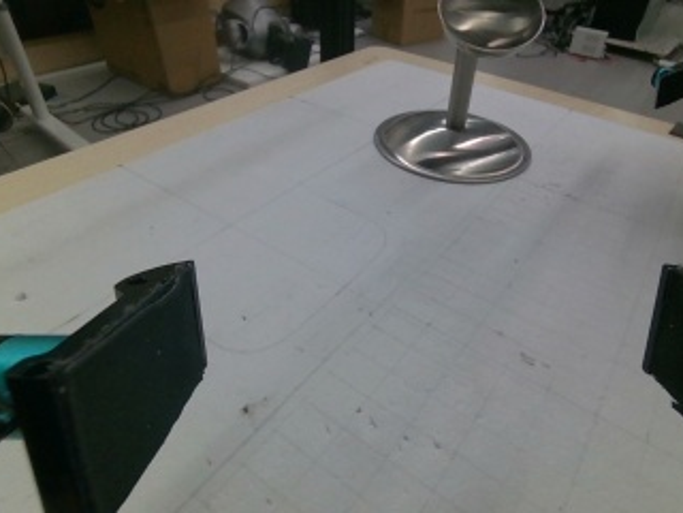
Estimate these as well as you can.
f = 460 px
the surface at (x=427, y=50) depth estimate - 284 cm
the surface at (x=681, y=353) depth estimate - 8 cm
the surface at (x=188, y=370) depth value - 9 cm
